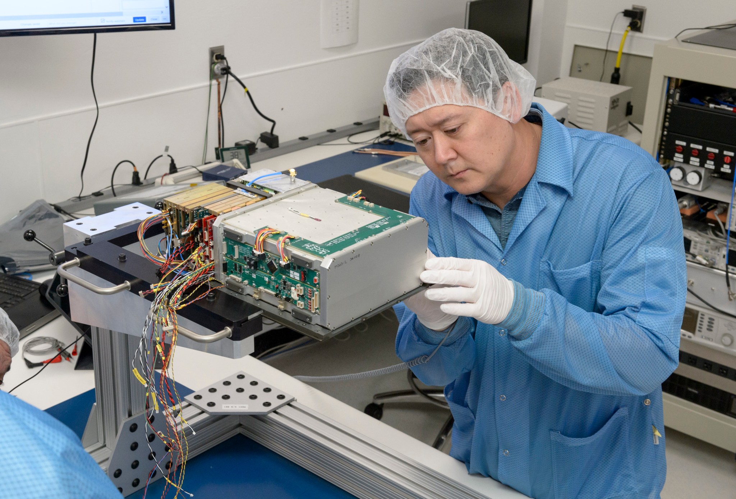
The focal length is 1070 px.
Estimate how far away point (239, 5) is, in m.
3.36
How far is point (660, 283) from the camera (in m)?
1.80
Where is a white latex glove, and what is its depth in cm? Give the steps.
Pixel: (469, 289)
Edge pixels: (424, 271), (511, 305)
Apparent span = sqrt((511 - 424)^2 + (305 - 271)^2) = 93 px
Physical span ≈ 15.4 cm
Depth = focal length * physical span / apparent span = 1070 * 15.4 / 93 = 177.2 cm
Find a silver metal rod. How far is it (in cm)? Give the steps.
Pixel: (84, 282)
Edge pixels: (56, 268), (127, 290)
Apparent span = sqrt((127 - 56)^2 + (290 - 268)^2) = 74 px
Physical span ≈ 12.1 cm
Depth = focal length * physical span / apparent span = 1070 * 12.1 / 74 = 175.0 cm
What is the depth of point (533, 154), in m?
1.99
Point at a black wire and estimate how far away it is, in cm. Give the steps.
Pixel: (96, 118)
Edge pixels: (79, 198), (96, 33)
Apparent span = sqrt((96 - 79)^2 + (198 - 33)^2) = 166 px
Physical span ≈ 45.8 cm
Depth = focal length * physical span / apparent span = 1070 * 45.8 / 166 = 295.2 cm
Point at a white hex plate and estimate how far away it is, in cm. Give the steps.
Pixel: (238, 396)
Edge pixels: (184, 397), (293, 397)
Apparent span = 293 - 184 = 109 px
Physical span ≈ 22.1 cm
Depth = focal length * physical span / apparent span = 1070 * 22.1 / 109 = 216.9 cm
